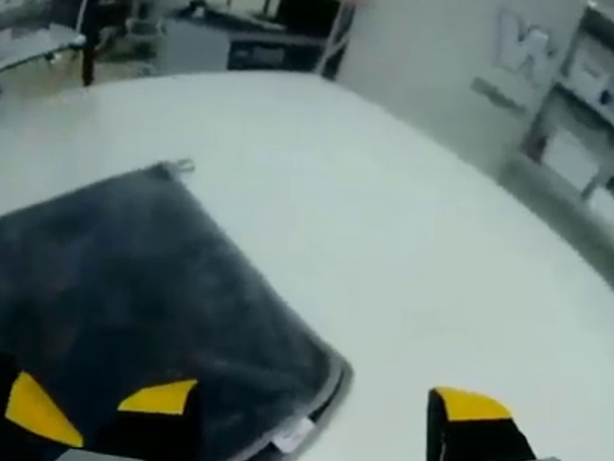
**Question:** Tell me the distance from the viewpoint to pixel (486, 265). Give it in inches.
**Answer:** Close to 17.8 in.

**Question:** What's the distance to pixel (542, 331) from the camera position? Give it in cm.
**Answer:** 36.8 cm.

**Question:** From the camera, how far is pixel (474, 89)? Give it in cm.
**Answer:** I'd say 207.6 cm.

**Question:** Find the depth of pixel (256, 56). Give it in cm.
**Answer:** Somewhere near 216.9 cm.

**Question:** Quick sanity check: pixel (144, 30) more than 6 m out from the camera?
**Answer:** no

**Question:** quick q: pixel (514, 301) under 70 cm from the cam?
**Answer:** yes

